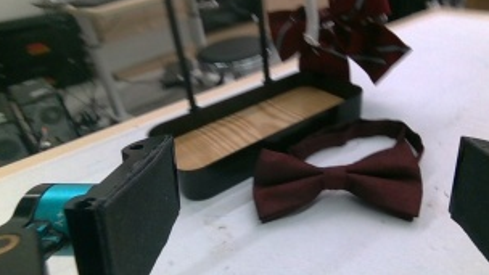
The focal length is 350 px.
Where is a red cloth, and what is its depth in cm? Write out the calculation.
Location: (380, 179)
Edges: (254, 171), (418, 170)
Size in pixels = √((418 - 254)² + (171 - 170)²) = 164 px
Physical size ≈ 12.0 cm
Distance from the camera = focal length × physical size / size in pixels = 350 × 12.0 / 164 = 25.6 cm
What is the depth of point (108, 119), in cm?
188.1
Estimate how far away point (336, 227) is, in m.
0.240
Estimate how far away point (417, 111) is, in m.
0.363
